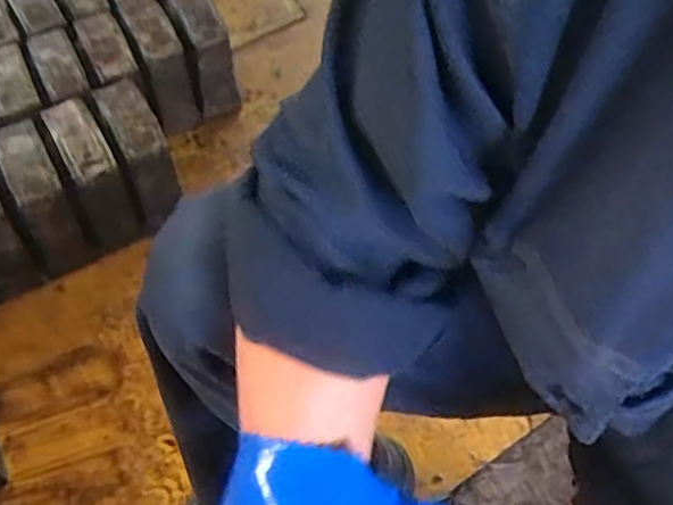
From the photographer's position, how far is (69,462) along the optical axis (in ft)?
2.670

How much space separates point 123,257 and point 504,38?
852mm

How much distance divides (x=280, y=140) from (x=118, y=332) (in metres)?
0.674

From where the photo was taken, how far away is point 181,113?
109.8cm

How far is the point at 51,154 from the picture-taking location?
2.904ft

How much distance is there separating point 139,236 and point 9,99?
269 mm

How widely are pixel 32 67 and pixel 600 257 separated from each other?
3.163ft

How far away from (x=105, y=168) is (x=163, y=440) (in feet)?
1.153

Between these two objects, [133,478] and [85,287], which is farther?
[85,287]

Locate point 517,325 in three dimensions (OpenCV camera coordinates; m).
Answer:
(0.074, 0.030, 0.289)

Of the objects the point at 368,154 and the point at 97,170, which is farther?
the point at 97,170

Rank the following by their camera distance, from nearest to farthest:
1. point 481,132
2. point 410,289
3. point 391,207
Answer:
point 481,132
point 391,207
point 410,289

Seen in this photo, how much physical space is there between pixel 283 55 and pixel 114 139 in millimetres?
382

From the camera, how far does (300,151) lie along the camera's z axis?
0.968ft

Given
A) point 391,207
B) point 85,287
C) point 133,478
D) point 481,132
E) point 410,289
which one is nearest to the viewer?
point 481,132

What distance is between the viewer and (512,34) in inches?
8.59

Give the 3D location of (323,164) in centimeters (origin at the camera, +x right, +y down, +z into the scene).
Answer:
(-0.5, -3.6, 28.5)

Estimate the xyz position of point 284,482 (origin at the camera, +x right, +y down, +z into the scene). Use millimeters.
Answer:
(-23, 100, 300)

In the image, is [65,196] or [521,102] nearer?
[521,102]

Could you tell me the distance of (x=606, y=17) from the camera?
20.5 centimetres

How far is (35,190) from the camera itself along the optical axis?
854 mm

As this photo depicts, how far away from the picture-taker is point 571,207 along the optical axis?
10.06 inches

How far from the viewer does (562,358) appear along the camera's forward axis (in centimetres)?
26.7
